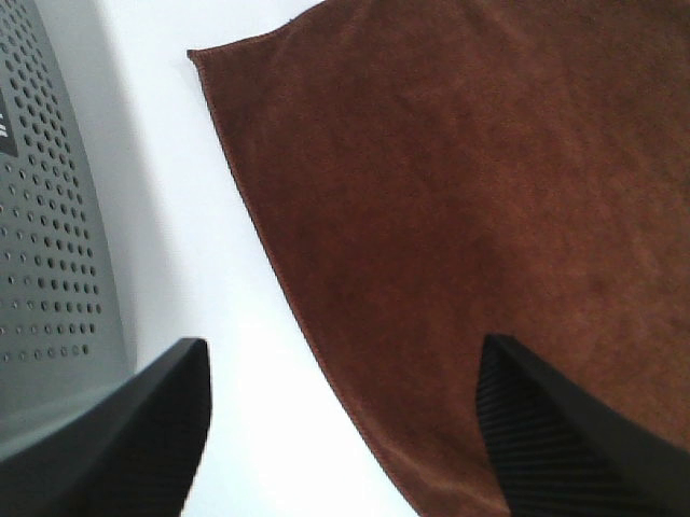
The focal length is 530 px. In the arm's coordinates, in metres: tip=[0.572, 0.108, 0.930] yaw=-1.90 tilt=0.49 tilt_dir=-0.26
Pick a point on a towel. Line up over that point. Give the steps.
Towel: at (464, 215)
Where the gripper would land: (347, 328)
Error right in the picture ≈ 0.071 m
Error up in the picture ≈ 0.070 m
Picture right, in the arm's axes = (cos(yaw), sin(yaw)) = (cos(-1.90), sin(-1.90)) = (-0.323, -0.946)
Picture up, in the arm's axes = (-sin(yaw), cos(yaw)) = (0.946, -0.323)
Move = error right * picture right + error up * picture up = 0.071 * (-0.323, -0.946) + 0.070 * (0.946, -0.323) = (0.043, -0.090) m
New position = tip + move = (0.572, 0.108) + (0.043, -0.090) = (0.615, 0.018) m
Distance to move = sqrt(0.043^2 + (-0.090)^2) = 0.100 m
Lined up already (within 0.02 m)? 0.100 >= 0.02, so no
